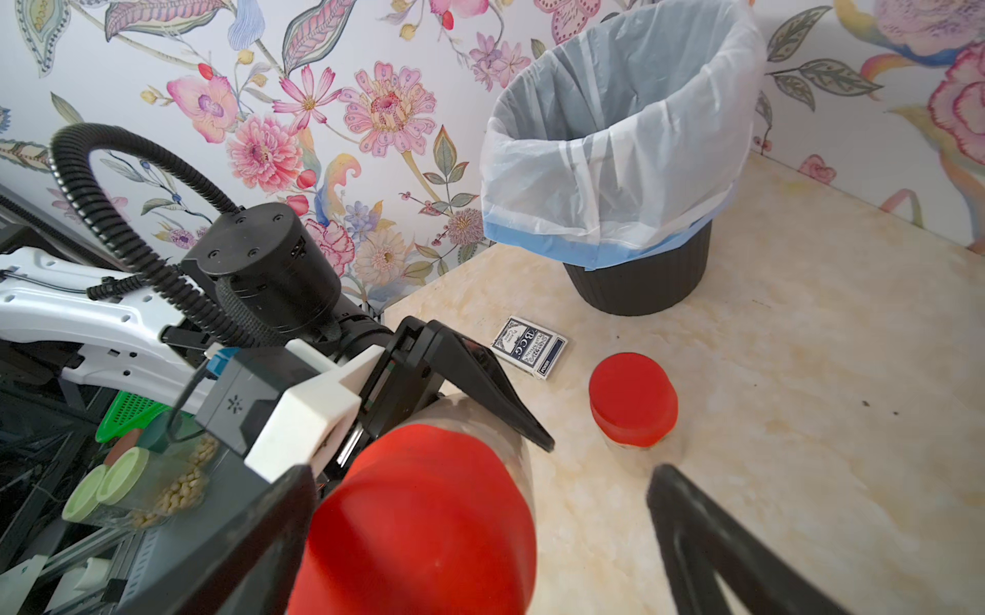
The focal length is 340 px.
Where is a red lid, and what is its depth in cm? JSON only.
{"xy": [631, 389], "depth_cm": 28.9}
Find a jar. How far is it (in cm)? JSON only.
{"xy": [155, 483], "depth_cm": 60.1}
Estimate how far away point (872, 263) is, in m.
0.379
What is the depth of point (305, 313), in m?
0.207
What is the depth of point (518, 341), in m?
0.514
